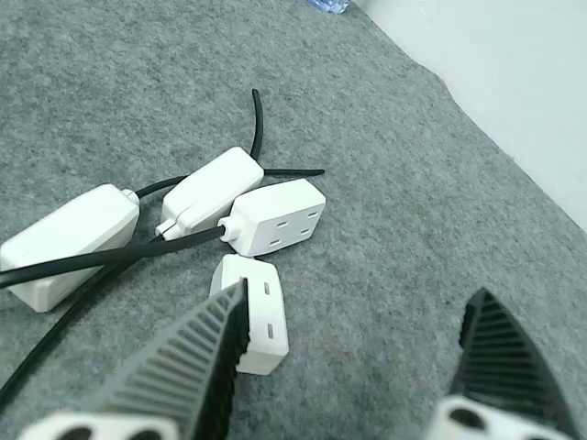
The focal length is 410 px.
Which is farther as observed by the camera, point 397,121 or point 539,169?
point 539,169

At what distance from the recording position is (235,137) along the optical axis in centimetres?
24.9

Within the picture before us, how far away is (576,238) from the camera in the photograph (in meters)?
0.393

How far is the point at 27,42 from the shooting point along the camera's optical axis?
8.38 inches

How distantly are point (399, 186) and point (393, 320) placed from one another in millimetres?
106

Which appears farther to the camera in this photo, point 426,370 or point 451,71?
point 451,71

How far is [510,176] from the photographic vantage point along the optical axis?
391 mm

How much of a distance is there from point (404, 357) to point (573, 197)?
290mm

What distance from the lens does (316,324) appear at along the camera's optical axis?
0.209 m

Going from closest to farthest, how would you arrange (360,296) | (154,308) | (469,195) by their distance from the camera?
(154,308), (360,296), (469,195)

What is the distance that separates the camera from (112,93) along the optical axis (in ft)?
0.729

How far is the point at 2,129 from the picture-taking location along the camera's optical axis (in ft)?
0.604

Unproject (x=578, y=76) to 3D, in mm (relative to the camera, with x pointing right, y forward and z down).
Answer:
(244, 351, -124)

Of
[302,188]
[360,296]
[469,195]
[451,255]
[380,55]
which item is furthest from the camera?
[380,55]

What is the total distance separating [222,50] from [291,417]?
0.232 meters

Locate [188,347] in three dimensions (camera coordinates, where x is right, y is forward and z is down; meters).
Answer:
(-0.024, 0.094, 0.029)

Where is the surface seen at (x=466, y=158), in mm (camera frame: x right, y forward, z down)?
(155, 368, -56)

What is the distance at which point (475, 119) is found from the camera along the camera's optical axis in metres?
0.415

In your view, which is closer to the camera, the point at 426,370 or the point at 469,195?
the point at 426,370

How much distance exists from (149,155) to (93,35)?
0.281 ft

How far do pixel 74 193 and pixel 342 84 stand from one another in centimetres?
22.3

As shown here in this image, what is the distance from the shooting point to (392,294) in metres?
0.243

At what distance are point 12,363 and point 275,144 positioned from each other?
0.177 m
